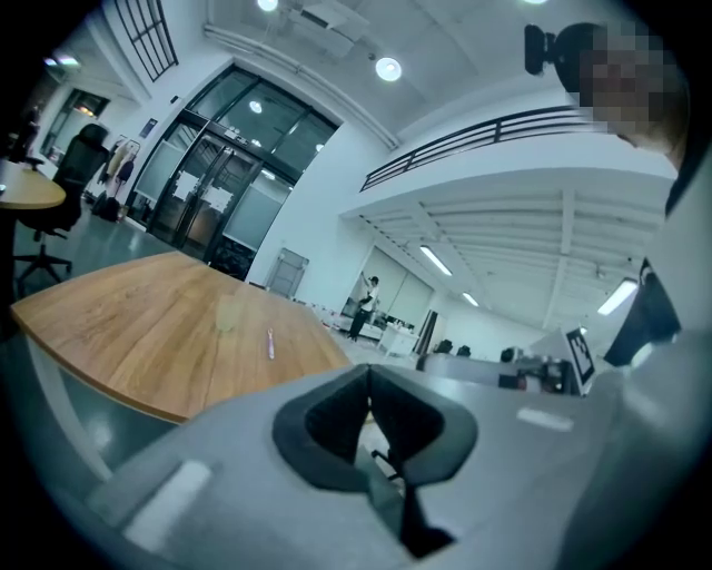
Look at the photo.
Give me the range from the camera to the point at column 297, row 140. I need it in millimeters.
About 3009 mm.

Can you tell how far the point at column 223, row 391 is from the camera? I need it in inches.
About 9.7 in.

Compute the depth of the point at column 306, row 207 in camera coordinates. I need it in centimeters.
About 321.9 cm.

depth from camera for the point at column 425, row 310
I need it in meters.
About 5.707 m.

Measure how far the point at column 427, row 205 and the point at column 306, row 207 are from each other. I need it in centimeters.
About 235.8 cm.

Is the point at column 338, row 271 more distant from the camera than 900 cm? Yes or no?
No.

